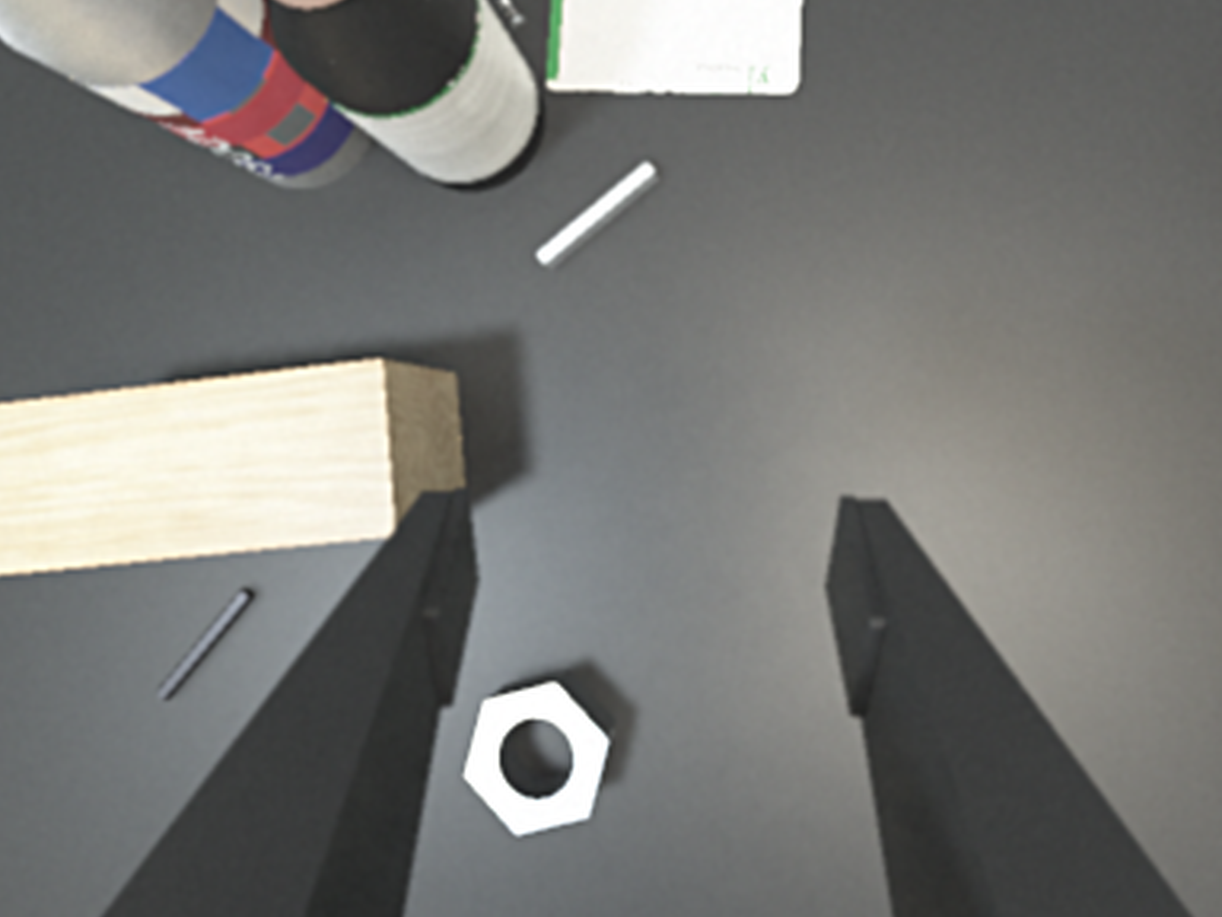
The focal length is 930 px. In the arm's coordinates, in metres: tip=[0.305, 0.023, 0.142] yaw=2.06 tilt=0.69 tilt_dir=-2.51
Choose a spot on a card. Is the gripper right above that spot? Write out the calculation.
Card: at (676, 17)
Spot straight below the gripper: (717, 466)
Offset right in the picture ≈ -0.016 m
Offset up in the picture ≈ 0.153 m
Picture right, in the arm's axes = (cos(yaw), sin(yaw)) = (cos(2.06), sin(2.06)) = (-0.470, 0.883)
Picture up, in the arm's axes = (-sin(yaw), cos(yaw)) = (-0.883, -0.470)
Move = offset right * picture right + offset up * picture up = -0.016 * (-0.470, 0.883) + 0.153 * (-0.883, -0.470) = (-0.128, -0.086) m
New position = tip + move = (0.305, 0.023) + (-0.128, -0.086) = (0.177, -0.063) m
Distance to move = sqrt((-0.128)^2 + (-0.086)^2) = 0.154 m
Lined up (within 0.02 m)? 0.154 >= 0.02, so no
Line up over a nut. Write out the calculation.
Nut: at (517, 778)
Spot straight below the gripper: (717, 466)
Offset right in the picture ≈ -0.061 m
Offset up in the picture ≈ -0.097 m
Picture right, in the arm's axes = (cos(yaw), sin(yaw)) = (cos(2.06), sin(2.06)) = (-0.470, 0.883)
Picture up, in the arm's axes = (-sin(yaw), cos(yaw)) = (-0.883, -0.470)
Move = offset right * picture right + offset up * picture up = -0.061 * (-0.470, 0.883) + (-0.097) * (-0.883, -0.470) = (0.114, -0.008) m
New position = tip + move = (0.305, 0.023) + (0.114, -0.008) = (0.419, 0.015) m
Distance to move = sqrt(0.114^2 + (-0.008)^2) = 0.114 m
Lined up before the move (within 0.02 m)? 0.114 >= 0.02, so no
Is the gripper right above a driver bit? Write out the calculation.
Driver bit: at (596, 214)
Spot straight below the gripper: (717, 466)
Offset right in the picture ≈ -0.041 m
Offset up in the picture ≈ 0.082 m
Picture right, in the arm's axes = (cos(yaw), sin(yaw)) = (cos(2.06), sin(2.06)) = (-0.470, 0.883)
Picture up, in the arm's axes = (-sin(yaw), cos(yaw)) = (-0.883, -0.470)
Move = offset right * picture right + offset up * picture up = -0.041 * (-0.470, 0.883) + 0.082 * (-0.883, -0.470) = (-0.053, -0.075) m
New position = tip + move = (0.305, 0.023) + (-0.053, -0.075) = (0.252, -0.052) m
Distance to move = sqrt((-0.053)^2 + (-0.075)^2) = 0.092 m
Lined up (within 0.02 m)? 0.092 >= 0.02, so no
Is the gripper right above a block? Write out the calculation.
Block: at (214, 466)
Spot straight below the gripper: (717, 466)
Offset right in the picture ≈ -0.136 m
Offset up in the picture ≈ -0.001 m
Picture right, in the arm's axes = (cos(yaw), sin(yaw)) = (cos(2.06), sin(2.06)) = (-0.470, 0.883)
Picture up, in the arm's axes = (-sin(yaw), cos(yaw)) = (-0.883, -0.470)
Move = offset right * picture right + offset up * picture up = -0.136 * (-0.470, 0.883) + (-0.001) * (-0.883, -0.470) = (0.065, -0.120) m
New position = tip + move = (0.305, 0.023) + (0.065, -0.120) = (0.370, -0.097) m
Distance to move = sqrt(0.065^2 + (-0.120)^2) = 0.136 m
Lined up (within 0.02 m)? 0.136 >= 0.02, so no
